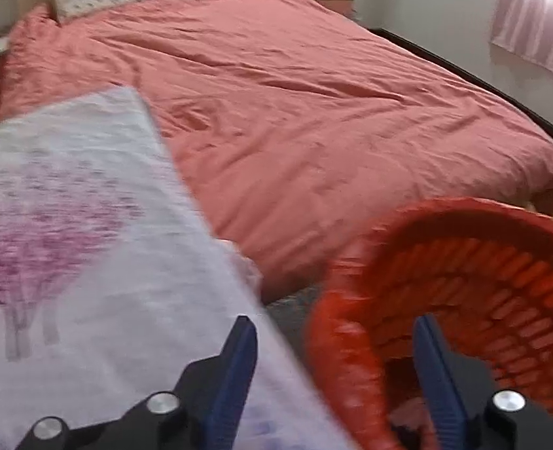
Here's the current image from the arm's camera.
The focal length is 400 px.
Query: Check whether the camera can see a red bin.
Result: Yes
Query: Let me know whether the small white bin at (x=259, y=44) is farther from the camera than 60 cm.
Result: There isn't a small white bin in this view.
